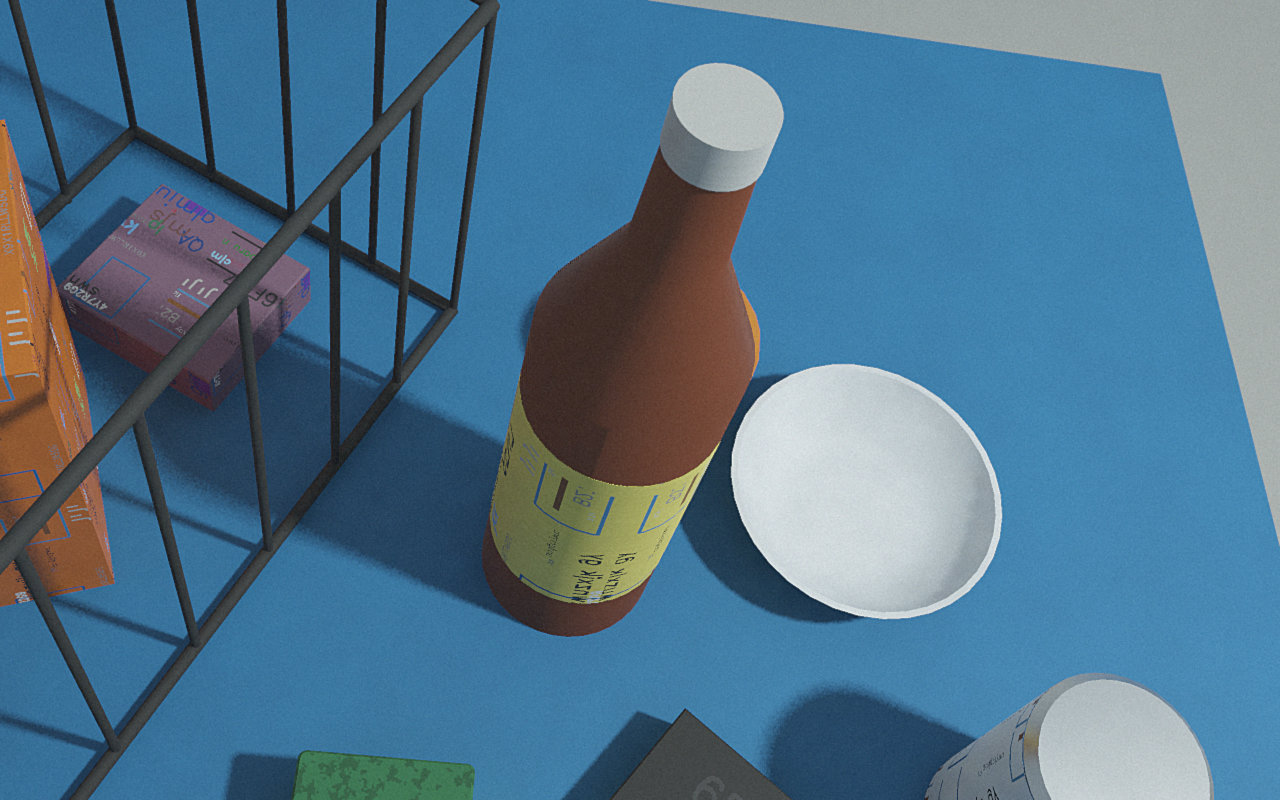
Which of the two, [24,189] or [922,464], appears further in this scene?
[922,464]

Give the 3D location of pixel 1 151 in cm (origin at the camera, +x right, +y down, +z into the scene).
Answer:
(-21.3, -8.3, 46.0)

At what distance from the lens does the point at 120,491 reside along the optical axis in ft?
1.949

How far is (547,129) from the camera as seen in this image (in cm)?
73.9

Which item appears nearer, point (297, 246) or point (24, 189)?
point (24, 189)

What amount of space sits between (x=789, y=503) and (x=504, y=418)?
0.460 feet

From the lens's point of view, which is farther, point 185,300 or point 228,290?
point 185,300

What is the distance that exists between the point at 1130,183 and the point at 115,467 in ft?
1.883

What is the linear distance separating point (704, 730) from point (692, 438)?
0.555 feet

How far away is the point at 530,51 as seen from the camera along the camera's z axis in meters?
0.764

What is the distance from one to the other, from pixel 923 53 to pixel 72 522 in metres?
0.551

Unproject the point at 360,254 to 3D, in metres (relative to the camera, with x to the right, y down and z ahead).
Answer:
(-0.136, -0.071, 0.669)

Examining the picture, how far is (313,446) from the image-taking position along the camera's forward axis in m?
0.622

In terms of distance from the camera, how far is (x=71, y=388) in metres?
0.538

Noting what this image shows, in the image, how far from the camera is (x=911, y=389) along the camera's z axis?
26.08 inches

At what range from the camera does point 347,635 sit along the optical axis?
582 mm

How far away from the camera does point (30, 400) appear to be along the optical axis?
1.435ft
